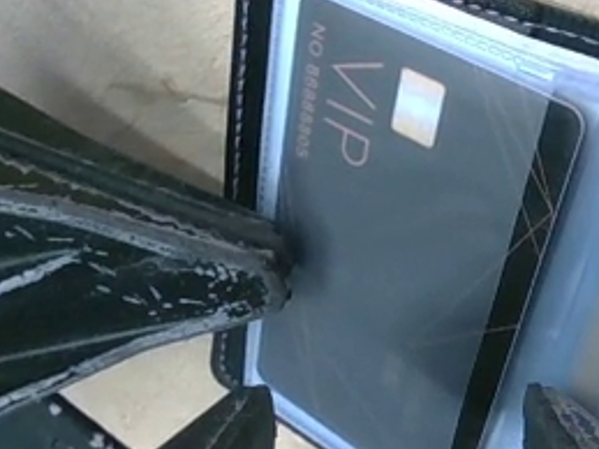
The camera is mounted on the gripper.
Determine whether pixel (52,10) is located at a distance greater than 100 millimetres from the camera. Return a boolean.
True
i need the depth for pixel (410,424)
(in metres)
0.172
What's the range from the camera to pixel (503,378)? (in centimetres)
15.4
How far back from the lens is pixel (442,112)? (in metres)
0.147
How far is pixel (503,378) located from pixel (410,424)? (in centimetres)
2.6
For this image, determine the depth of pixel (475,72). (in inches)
5.6
